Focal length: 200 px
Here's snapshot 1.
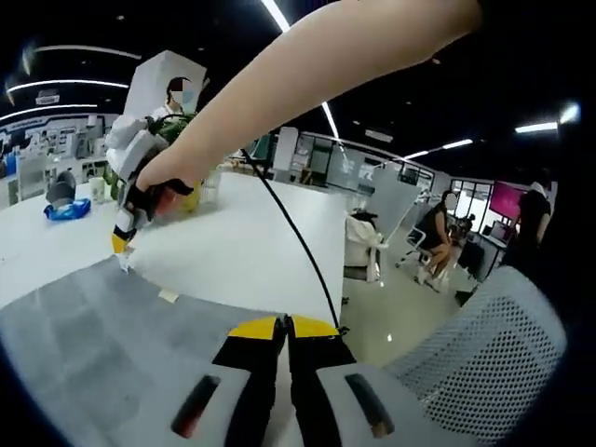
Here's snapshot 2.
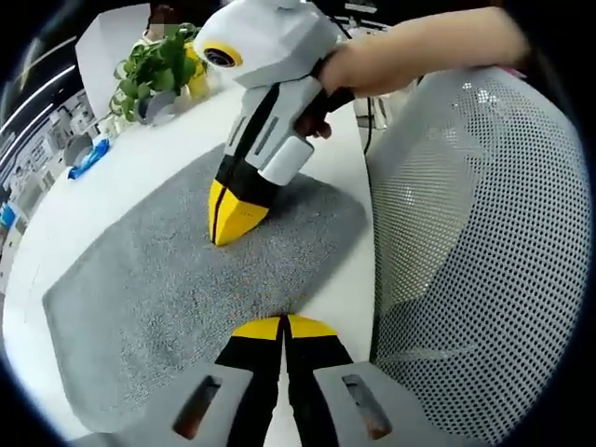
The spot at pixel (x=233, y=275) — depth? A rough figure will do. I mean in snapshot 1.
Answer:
0.3 metres
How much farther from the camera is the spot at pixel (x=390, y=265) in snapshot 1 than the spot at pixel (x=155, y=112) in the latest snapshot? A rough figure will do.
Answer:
2.1 metres
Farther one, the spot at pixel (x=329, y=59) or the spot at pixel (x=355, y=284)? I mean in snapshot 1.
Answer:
the spot at pixel (x=355, y=284)
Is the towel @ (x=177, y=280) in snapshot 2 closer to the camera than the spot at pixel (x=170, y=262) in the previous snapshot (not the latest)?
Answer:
yes
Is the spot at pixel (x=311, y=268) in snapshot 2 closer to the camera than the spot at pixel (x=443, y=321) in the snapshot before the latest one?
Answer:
yes
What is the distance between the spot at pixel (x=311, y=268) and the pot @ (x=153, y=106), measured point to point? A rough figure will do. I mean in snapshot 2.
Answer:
0.5 metres
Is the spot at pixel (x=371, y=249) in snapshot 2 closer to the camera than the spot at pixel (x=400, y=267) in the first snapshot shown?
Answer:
yes
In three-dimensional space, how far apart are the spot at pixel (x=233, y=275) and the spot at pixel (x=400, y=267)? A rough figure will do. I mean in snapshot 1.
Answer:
2.7 metres
